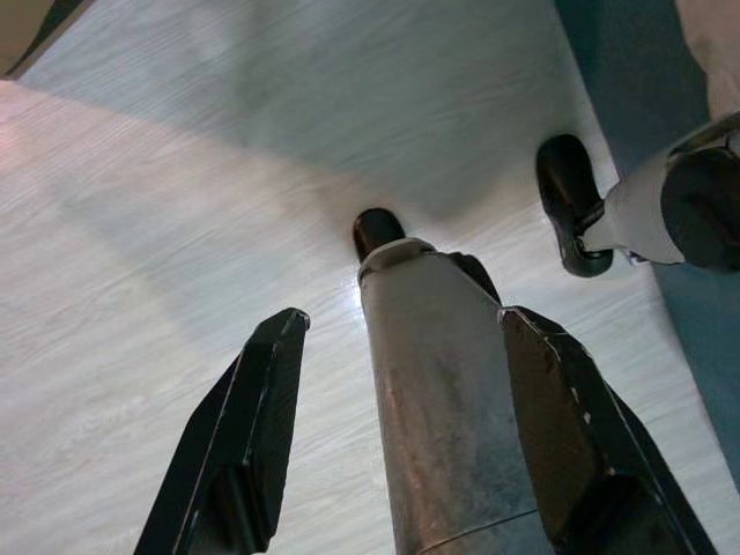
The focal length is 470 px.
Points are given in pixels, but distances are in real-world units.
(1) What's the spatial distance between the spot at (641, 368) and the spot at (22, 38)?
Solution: ~877 mm
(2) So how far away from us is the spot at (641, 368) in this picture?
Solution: ~667 mm
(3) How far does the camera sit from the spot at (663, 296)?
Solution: ~653 mm
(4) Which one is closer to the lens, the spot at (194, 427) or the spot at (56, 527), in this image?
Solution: The spot at (194, 427)
